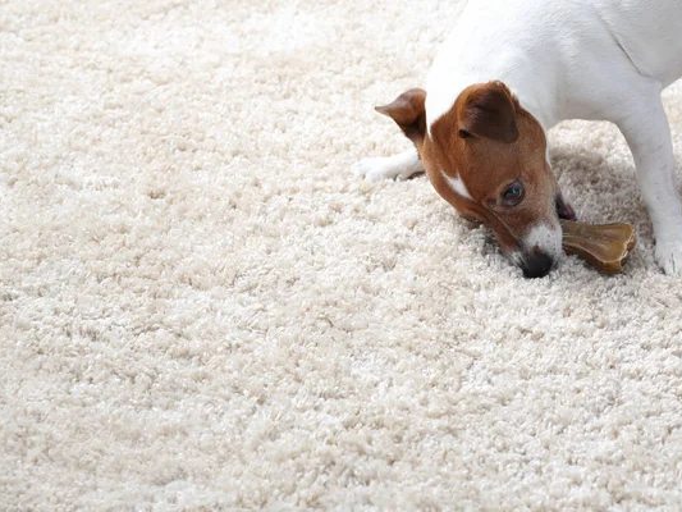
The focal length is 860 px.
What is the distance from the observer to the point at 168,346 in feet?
6.65

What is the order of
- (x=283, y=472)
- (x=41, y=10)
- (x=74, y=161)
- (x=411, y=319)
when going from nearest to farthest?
(x=283, y=472) < (x=411, y=319) < (x=74, y=161) < (x=41, y=10)

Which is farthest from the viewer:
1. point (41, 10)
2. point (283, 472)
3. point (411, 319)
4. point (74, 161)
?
point (41, 10)

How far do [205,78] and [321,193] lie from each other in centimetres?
75

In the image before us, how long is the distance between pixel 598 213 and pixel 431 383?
2.59 feet

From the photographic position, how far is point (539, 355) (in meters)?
1.97

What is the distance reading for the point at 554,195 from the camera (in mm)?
2235

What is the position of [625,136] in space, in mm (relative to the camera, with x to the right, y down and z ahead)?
(741, -312, 2249)

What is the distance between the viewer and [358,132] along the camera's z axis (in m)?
2.69

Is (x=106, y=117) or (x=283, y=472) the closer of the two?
(x=283, y=472)

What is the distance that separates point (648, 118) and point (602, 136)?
1.37 feet

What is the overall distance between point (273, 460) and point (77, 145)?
136 centimetres

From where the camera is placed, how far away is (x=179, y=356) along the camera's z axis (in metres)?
2.01

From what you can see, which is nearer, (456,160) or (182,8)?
(456,160)

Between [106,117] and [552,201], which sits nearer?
[552,201]

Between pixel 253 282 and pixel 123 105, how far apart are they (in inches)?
38.1

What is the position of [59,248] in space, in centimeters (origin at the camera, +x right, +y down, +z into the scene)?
(-75, -2, 229)

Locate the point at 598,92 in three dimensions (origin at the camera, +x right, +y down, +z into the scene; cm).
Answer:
(64, -41, 215)

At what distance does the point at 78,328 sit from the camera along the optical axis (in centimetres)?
207

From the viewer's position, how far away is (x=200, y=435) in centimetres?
181

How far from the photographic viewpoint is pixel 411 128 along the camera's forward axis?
2.25 metres

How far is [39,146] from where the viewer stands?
8.67 ft

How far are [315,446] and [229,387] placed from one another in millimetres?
269
